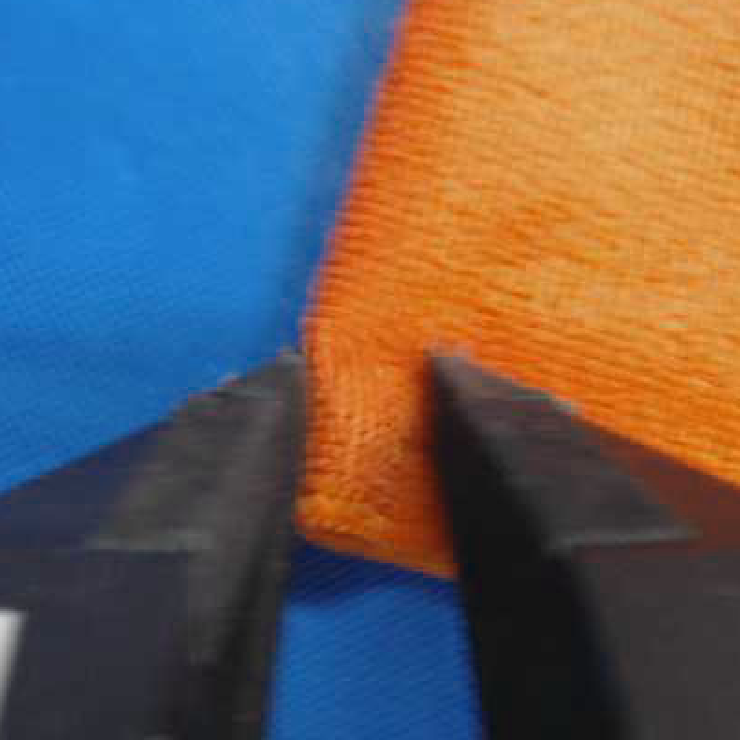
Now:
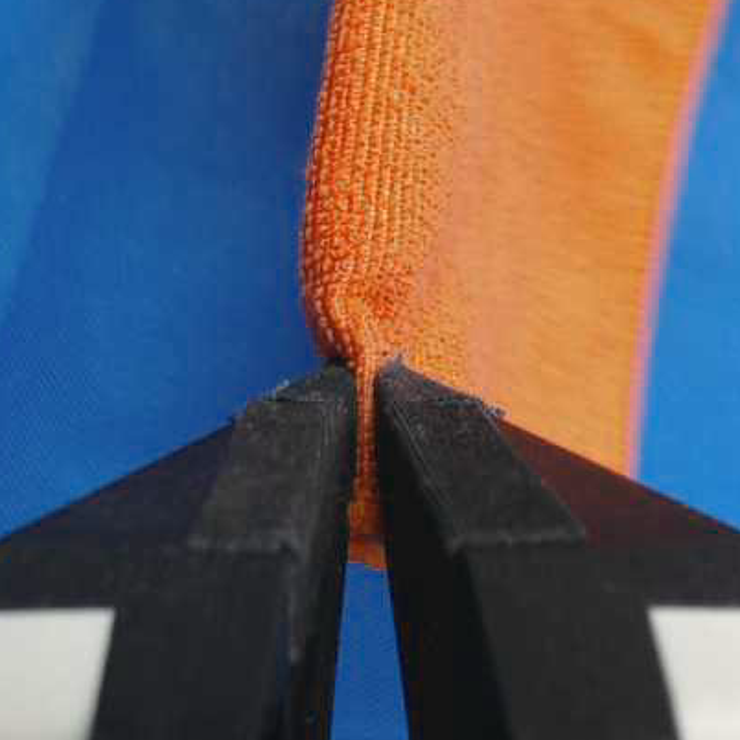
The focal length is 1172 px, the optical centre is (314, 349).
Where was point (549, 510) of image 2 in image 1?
on the gripper
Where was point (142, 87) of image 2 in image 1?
out of view
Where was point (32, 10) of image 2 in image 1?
out of view
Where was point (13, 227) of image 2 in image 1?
out of view
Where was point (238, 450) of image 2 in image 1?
on the gripper
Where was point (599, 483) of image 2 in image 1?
on the gripper
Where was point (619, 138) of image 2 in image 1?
out of view
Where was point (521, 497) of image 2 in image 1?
on the gripper
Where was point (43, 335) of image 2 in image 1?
out of view
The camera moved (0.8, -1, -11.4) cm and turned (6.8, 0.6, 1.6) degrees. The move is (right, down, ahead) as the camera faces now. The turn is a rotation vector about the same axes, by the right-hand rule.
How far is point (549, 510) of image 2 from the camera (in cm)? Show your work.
Same point in image 1: it moves with the camera, so can't triangulate
Estimated depth ≈ 9.1 cm
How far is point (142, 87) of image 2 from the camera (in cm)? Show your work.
Same point in image 1: out of view, so can't triangulate
Estimated depth ≈ 29.5 cm
